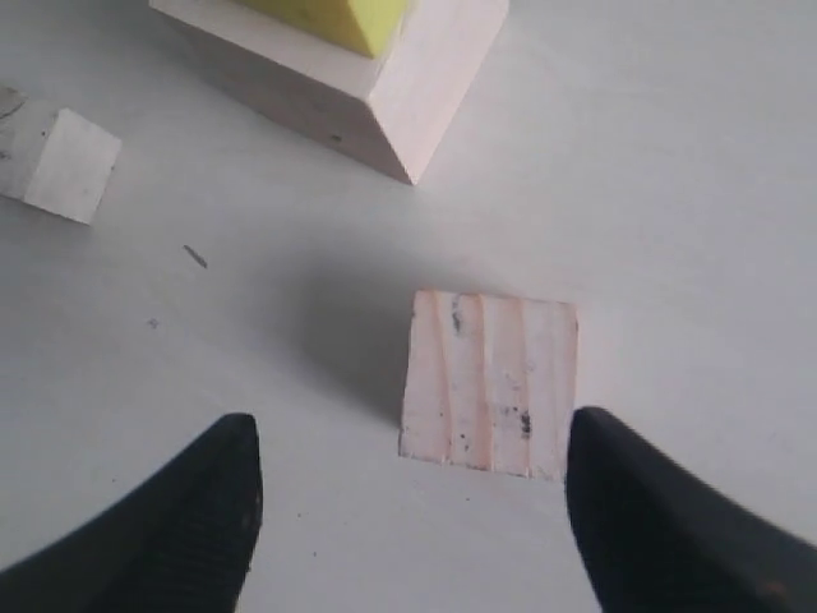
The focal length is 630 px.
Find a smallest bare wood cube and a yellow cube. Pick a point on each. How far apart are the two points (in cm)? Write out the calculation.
Smallest bare wood cube: pixel (492, 360), depth ~ 18.6 cm
Yellow cube: pixel (361, 26), depth ~ 16.1 cm
Offset in the image plane ~ 9.6 cm
Depth offset = 18.6 - 16.1 = 2.5 cm
Distance = sqrt(offset in the image plane**2 + depth offset**2) = sqrt(9.6**2 + 2.5**2) = 9.9 cm
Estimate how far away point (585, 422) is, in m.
0.113
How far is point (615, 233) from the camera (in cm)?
23.6
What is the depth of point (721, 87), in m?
0.238
